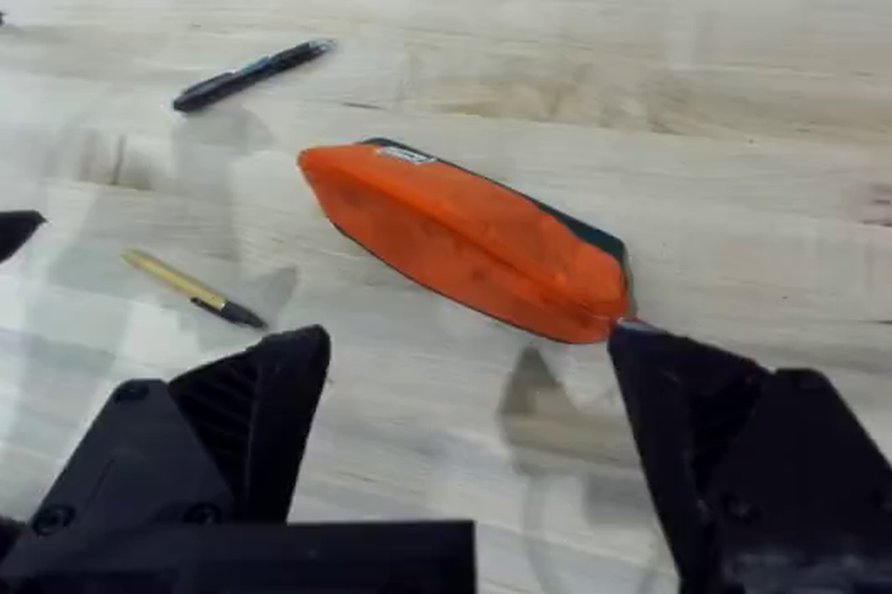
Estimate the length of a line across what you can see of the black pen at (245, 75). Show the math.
True size ≈ 13.9 cm
Edge pixels: (174, 107), (323, 41)
Size in pixels = √((323 - 174)² + (107 - 41)²) = 163 px
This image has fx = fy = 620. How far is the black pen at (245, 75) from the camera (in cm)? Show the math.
Distance = focal length × true size / size in pixels = 620 × 13.9 / 163 = 52.9 cm
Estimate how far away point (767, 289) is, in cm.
39.3
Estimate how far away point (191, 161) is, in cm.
51.0
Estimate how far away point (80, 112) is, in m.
0.545
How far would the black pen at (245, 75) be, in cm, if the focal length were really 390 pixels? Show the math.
Distance = focal length × true size / size in pixels = 390 × 13.9 / 163 = 33.3 cm
